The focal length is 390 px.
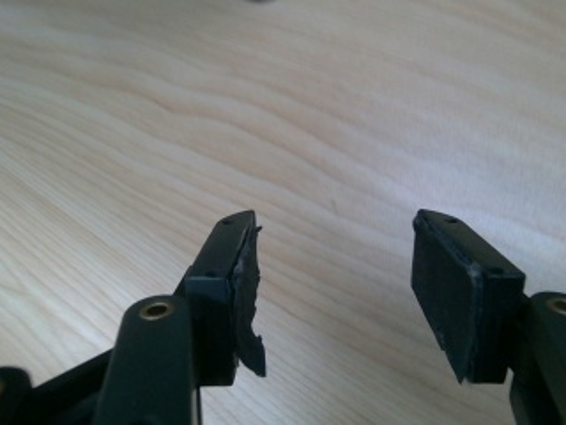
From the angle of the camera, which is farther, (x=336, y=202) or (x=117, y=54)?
(x=117, y=54)

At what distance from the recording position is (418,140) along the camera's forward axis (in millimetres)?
165

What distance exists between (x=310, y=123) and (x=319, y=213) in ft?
0.146

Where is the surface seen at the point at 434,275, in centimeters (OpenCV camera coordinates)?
(3.5, 1.4, 8.6)

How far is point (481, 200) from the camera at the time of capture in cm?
15.1

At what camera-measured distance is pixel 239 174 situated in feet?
0.580

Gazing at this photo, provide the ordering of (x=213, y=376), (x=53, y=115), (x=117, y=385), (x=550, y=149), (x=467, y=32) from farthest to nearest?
(x=53, y=115), (x=467, y=32), (x=550, y=149), (x=213, y=376), (x=117, y=385)

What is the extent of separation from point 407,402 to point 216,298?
0.098 meters

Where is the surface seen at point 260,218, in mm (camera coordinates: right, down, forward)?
(-9, 3, 168)

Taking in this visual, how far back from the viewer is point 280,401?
0.143 m

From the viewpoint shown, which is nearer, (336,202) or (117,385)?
(117,385)

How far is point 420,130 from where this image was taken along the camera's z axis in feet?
0.545

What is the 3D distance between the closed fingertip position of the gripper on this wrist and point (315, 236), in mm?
49

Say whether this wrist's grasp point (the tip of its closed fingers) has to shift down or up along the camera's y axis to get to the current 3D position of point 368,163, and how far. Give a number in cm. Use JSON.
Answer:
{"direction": "up", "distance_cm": 2.8}

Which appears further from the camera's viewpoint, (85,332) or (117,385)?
(85,332)

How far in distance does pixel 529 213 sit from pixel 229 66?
15.5 cm

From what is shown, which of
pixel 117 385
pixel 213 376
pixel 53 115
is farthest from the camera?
pixel 53 115

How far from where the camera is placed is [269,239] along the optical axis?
16.4 centimetres

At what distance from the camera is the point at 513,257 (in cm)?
14.2

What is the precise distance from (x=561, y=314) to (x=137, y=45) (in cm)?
22.7

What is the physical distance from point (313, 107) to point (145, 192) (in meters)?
0.088

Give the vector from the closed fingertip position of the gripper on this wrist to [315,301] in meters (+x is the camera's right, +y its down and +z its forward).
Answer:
(-0.002, 0.029, 0.040)

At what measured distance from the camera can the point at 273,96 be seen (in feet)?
0.612

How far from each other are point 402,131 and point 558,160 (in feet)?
0.208

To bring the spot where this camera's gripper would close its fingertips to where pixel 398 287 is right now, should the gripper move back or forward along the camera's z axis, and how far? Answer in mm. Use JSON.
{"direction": "forward", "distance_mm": 35}

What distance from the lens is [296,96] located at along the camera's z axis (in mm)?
184

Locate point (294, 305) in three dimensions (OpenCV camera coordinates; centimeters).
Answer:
(0.5, 3.7, 15.3)
